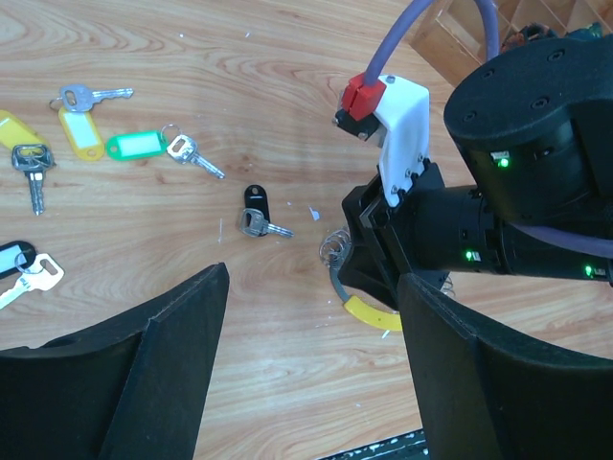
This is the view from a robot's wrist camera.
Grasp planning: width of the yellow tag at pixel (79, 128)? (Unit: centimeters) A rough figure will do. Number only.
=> 2
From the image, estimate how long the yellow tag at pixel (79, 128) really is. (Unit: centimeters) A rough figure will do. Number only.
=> 4
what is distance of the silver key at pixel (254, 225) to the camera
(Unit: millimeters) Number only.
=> 339
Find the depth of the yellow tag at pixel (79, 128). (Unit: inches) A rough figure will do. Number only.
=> 12
